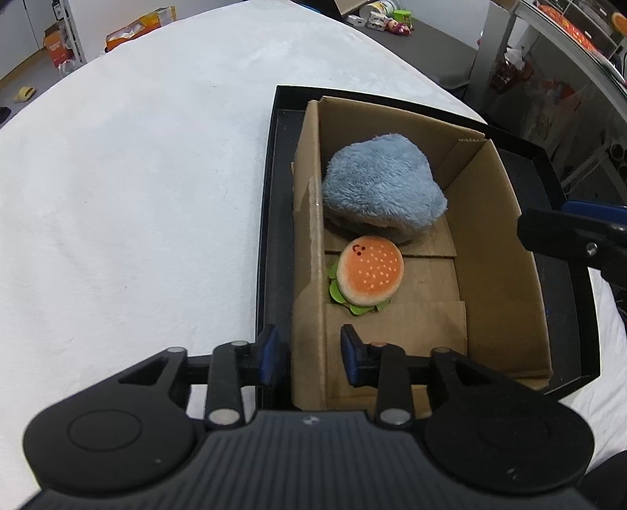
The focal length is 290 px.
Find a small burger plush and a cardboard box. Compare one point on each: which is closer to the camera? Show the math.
Small burger plush: at (366, 275), depth ≈ 20.3 cm
Cardboard box: at (469, 294), depth ≈ 22.6 cm
Compare the depths: 20.3 < 22.6
Answer: small burger plush
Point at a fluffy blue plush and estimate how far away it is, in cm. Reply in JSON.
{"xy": [379, 188], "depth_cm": 18.3}
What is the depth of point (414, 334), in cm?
21.7
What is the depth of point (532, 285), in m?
0.16
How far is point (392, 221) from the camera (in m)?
0.20
